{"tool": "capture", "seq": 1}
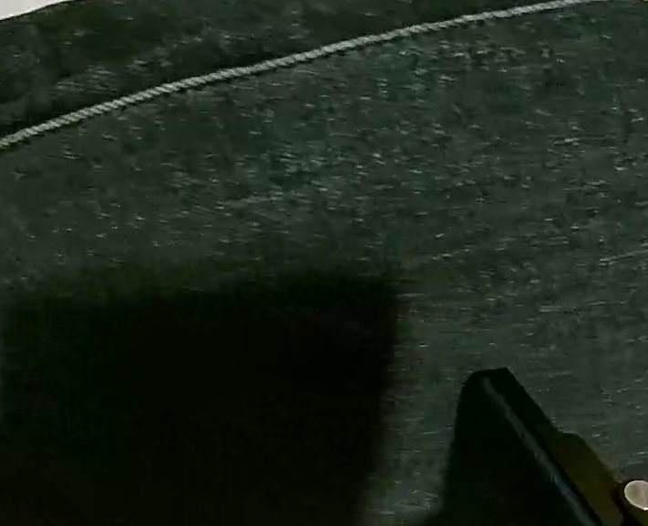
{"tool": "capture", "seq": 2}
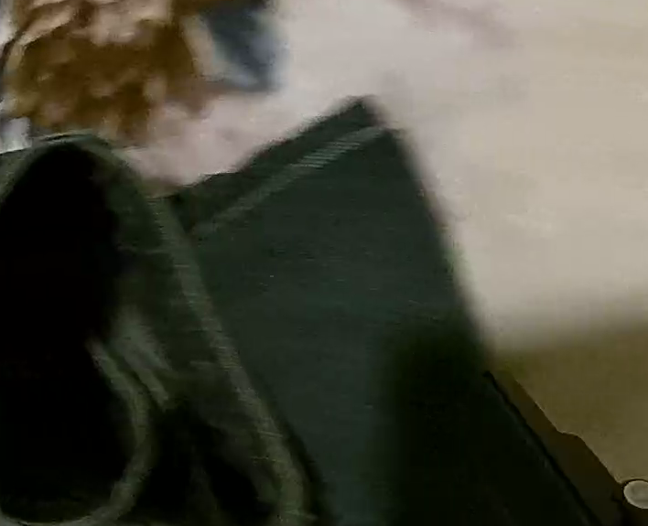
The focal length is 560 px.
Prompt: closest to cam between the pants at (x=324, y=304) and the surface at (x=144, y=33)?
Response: the pants at (x=324, y=304)

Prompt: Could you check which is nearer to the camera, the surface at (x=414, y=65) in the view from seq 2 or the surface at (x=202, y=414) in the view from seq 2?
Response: the surface at (x=414, y=65) in the view from seq 2

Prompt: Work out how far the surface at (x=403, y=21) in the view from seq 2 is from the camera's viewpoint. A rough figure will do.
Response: 6 inches

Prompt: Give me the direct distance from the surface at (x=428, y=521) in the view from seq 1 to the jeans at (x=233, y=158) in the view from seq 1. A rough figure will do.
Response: 4 inches

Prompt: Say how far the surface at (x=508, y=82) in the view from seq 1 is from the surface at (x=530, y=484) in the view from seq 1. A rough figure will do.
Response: 3 inches

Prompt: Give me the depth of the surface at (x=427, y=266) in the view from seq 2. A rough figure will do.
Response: 6 inches

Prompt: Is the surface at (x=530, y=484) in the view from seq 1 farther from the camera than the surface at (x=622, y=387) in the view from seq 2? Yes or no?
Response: no

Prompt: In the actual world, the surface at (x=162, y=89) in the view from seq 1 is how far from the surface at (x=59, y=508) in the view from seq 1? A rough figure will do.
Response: 4 inches

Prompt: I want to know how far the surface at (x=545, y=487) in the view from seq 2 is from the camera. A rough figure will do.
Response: 3 inches

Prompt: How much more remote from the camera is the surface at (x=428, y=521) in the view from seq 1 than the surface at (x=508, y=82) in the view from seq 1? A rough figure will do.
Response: 1 inch

